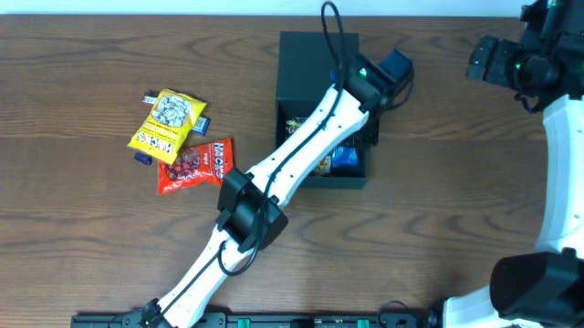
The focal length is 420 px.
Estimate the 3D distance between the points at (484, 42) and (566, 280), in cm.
38.7
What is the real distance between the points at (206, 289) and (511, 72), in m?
0.557
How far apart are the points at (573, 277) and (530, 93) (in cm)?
34.0
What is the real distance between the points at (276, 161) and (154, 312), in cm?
33.9
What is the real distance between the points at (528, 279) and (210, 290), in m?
0.437
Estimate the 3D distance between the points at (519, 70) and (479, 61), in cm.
7.7
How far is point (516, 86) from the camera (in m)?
0.611
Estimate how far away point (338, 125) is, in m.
0.553
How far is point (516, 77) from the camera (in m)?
0.598
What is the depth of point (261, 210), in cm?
52.8
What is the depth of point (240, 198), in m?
0.595
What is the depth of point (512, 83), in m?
0.620
